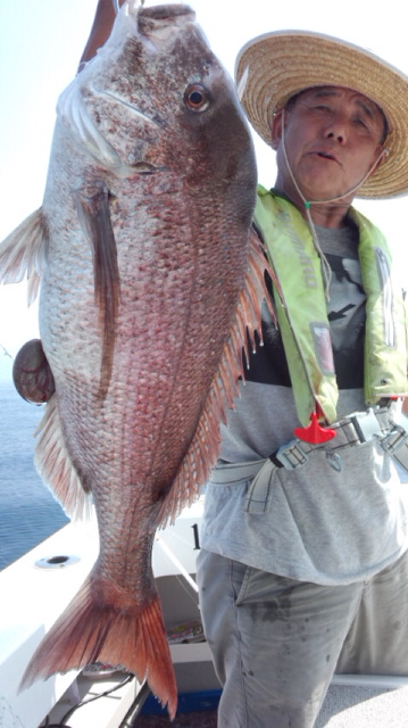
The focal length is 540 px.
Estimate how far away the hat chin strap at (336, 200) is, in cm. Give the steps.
Edges: (382, 151), (327, 301)
Actual size ≈ 23.6 cm
Size in the image = √((382 - 327)² + (301 - 151)²) = 160 px
Distance = focal length × actual size / size in the image = 540 × 23.6 / 160 = 79.7 cm
